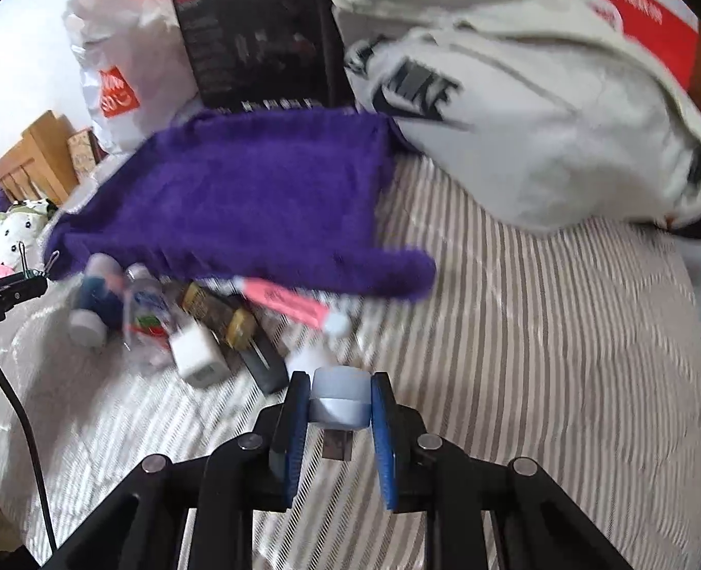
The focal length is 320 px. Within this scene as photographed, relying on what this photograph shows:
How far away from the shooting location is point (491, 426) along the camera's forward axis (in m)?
0.15

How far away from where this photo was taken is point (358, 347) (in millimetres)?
189

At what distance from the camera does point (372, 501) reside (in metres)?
0.14

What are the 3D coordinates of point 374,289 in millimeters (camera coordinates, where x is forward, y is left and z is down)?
(188, -14, 2)

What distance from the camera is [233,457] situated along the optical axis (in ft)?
0.21

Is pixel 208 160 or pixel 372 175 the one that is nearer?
pixel 372 175

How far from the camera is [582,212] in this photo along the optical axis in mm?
206

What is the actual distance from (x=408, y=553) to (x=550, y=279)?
0.695 ft

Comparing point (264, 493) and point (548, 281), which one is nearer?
point (264, 493)

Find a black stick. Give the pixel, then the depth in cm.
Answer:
(262, 363), 17.6 cm

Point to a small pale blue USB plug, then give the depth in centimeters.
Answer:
[340,398], 10.5 centimeters

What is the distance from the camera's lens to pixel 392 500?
0.06 meters

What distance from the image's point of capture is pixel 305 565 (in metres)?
0.11

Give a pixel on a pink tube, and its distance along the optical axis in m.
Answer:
(290,304), 0.197 m

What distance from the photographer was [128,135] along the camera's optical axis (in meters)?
0.38

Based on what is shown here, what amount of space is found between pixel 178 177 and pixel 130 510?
1.189 ft

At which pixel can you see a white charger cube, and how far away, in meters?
(197,355), 0.165 meters

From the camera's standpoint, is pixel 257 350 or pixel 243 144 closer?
pixel 257 350

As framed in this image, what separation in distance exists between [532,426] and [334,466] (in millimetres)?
117

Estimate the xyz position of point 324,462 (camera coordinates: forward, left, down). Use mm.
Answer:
(149, 13, 94)

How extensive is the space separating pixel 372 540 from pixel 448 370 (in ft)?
0.35

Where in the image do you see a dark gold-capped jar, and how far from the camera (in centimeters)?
(215, 312), 18.8 centimeters
